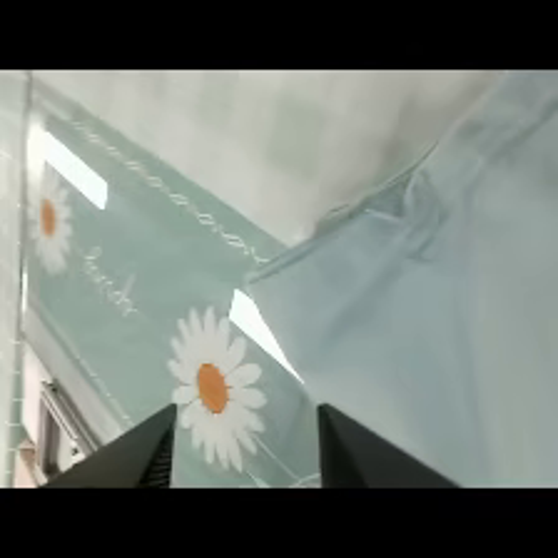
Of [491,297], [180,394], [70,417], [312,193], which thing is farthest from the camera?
[70,417]

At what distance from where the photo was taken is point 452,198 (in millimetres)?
267

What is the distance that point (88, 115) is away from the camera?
0.564 meters

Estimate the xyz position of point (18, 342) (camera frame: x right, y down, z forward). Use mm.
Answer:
(-333, 48, 851)

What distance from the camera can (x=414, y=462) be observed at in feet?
0.481

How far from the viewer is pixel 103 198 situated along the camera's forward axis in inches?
22.10

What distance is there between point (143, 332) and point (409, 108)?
0.329m

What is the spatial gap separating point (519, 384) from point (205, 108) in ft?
0.916

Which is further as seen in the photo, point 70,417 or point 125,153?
point 70,417

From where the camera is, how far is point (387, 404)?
31.4cm

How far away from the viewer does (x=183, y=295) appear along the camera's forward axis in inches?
18.32

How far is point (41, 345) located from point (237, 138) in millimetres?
497

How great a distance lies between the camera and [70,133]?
23.67 inches

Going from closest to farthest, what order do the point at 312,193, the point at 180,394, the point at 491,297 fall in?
the point at 491,297 → the point at 312,193 → the point at 180,394

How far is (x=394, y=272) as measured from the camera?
29.8 centimetres

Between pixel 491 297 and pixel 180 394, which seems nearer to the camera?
pixel 491 297

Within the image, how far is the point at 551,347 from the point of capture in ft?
0.775

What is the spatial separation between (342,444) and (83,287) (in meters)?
0.511

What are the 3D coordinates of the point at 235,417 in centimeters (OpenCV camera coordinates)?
(-0.5, 8.1, 43.1)

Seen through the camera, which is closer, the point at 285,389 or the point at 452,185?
the point at 452,185

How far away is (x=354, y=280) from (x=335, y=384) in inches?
2.62

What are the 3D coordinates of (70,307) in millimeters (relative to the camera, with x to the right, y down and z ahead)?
(-200, -3, 667)

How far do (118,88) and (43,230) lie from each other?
25.9 centimetres
